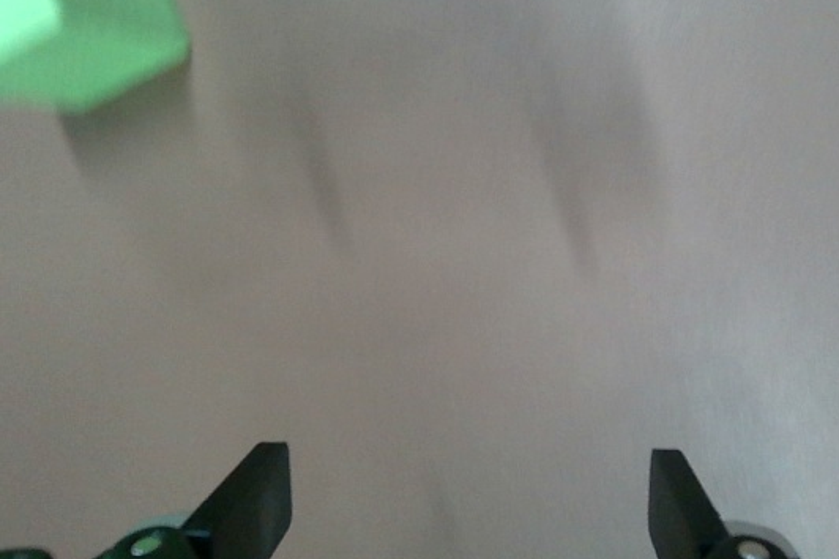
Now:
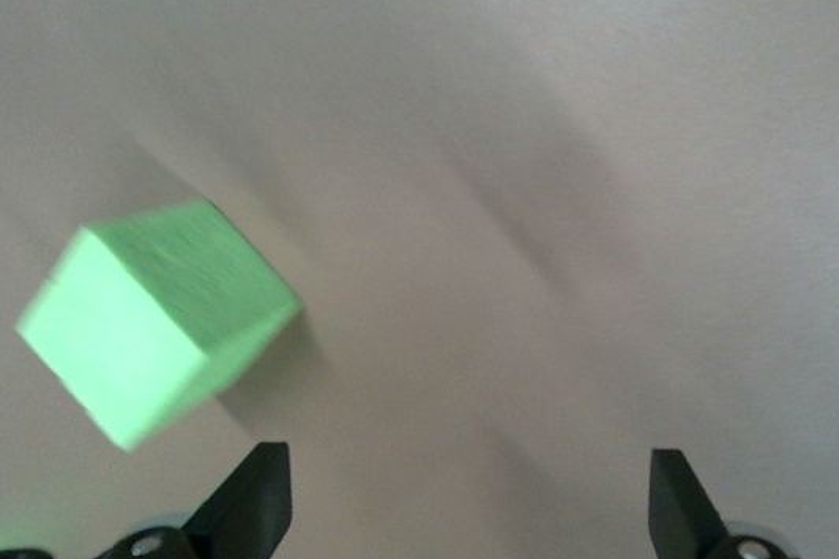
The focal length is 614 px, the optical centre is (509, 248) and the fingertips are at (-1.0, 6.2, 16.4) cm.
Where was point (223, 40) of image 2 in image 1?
out of view
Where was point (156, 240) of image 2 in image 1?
out of view
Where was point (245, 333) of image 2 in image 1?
[115, 32]
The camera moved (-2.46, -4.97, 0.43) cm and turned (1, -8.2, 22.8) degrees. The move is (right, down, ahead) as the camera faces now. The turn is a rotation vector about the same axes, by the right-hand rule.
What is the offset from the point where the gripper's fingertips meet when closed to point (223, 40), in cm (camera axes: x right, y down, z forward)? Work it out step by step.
Match in image 1: out of view, so can't triangulate
Depth: about 24.1 cm
Right of the camera: about -11.4 cm
Down from the camera: about -8.3 cm
Offset = (right, down, depth) - fingertips = (-11.4, -8.3, 24.1) - (-1.0, 6.2, 16.4) = (-10.4, -14.5, 7.7) cm
Between the fingers? no
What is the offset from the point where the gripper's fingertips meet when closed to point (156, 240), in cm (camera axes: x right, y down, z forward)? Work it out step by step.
Match in image 1: out of view, so can't triangulate
Depth: about 22.6 cm
Right of the camera = (x - centre x) * depth / focal length = (156 - 509) * 22.6 / 614 = -13.0 cm
Down from the camera = (y - centre y) * depth / focal length = (240 - 248) * 22.6 / 614 = -0.3 cm
Offset = (right, down, depth) - fingertips = (-13.0, -0.3, 22.6) - (-1.0, 6.2, 16.4) = (-12.0, -6.5, 6.2) cm
Between the fingers? no
